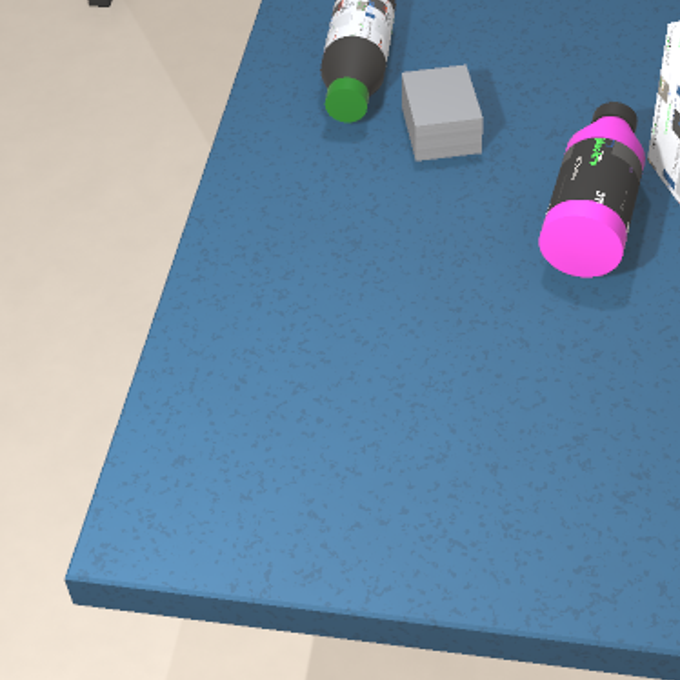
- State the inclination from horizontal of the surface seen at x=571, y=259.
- 90°.
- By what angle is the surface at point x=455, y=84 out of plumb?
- 90°.
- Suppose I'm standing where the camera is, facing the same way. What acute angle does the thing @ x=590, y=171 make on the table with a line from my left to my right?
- 73°.
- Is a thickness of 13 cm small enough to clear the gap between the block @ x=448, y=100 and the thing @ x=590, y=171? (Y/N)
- N.
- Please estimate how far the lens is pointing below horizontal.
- 48°.
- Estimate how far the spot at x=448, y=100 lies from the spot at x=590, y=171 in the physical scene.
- 13 cm.
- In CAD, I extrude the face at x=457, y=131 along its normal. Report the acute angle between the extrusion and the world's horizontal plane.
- 1°.
